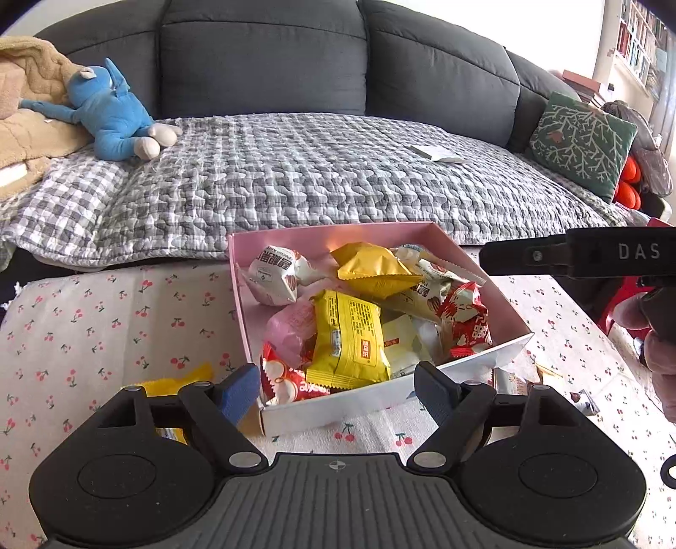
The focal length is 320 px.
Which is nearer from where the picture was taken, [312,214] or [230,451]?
[230,451]

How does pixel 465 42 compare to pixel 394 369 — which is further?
pixel 465 42

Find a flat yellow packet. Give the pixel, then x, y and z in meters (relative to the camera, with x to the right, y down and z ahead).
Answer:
(351, 338), at (0.009, 0.033, 0.225)

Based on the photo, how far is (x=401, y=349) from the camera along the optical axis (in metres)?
0.266

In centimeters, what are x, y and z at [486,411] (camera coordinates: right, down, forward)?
(4.4, 3.5, 8.1)

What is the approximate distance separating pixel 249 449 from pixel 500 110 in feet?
3.943

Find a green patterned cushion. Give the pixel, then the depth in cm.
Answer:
(583, 139), 75.9 cm

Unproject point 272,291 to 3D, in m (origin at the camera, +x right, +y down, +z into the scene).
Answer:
(-0.056, -0.001, 0.265)

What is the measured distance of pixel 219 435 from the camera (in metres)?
0.069

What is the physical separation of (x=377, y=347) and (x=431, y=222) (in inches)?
8.92

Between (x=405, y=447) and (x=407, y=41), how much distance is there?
1003mm

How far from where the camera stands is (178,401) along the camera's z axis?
0.287 feet

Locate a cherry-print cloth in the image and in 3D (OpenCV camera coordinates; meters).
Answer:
(85, 321), at (-0.260, 0.030, 0.246)

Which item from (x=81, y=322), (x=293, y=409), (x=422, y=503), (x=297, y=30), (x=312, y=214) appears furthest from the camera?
(x=297, y=30)

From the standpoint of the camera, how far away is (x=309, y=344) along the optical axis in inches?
9.62

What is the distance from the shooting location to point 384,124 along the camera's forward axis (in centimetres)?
70.9

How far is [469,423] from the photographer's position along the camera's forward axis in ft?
0.244

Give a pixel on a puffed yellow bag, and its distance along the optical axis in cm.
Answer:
(372, 266), 26.8 cm

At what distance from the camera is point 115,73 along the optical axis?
1.433 feet

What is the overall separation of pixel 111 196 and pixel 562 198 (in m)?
0.913

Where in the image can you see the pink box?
[482, 270]

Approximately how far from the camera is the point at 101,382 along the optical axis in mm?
207
